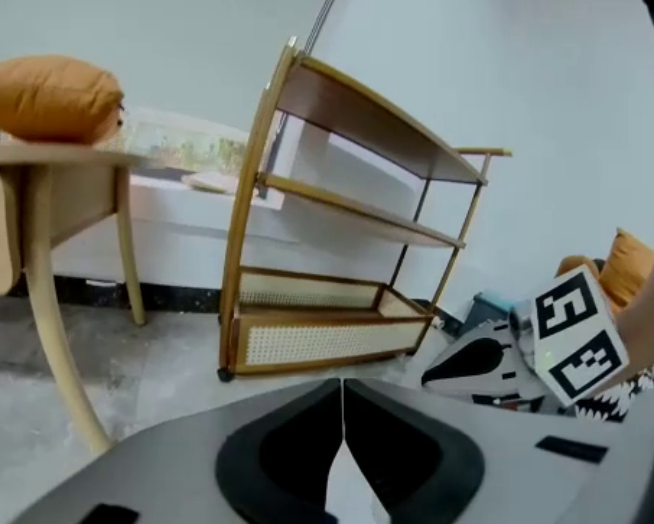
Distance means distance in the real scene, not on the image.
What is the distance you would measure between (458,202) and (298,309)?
0.96 meters

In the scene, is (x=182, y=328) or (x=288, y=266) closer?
(x=182, y=328)

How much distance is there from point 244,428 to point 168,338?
647 millimetres

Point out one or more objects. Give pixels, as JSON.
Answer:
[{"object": "orange cushion", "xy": [39, 98]}, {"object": "wooden table", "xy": [15, 191]}, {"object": "wooden shelf rack", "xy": [348, 215]}]

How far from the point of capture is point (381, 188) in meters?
0.82

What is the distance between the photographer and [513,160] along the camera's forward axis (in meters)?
0.86

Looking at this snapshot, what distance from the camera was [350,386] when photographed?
9.4 cm

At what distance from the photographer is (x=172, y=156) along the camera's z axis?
2.038ft

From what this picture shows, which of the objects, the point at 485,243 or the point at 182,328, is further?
the point at 485,243

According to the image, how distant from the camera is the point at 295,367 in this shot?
51.7 centimetres

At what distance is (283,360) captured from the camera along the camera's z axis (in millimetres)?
494

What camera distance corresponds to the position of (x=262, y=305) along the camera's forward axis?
29.36 inches

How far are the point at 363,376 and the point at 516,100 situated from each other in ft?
5.32

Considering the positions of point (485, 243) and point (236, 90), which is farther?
point (485, 243)

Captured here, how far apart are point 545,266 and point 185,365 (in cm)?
140.9

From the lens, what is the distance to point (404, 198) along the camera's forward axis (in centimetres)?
89.0

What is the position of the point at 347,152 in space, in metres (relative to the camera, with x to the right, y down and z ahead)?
(0.066, -0.384, 0.715)

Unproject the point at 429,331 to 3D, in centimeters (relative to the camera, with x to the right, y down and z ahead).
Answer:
(53.3, 36.2, 102.8)
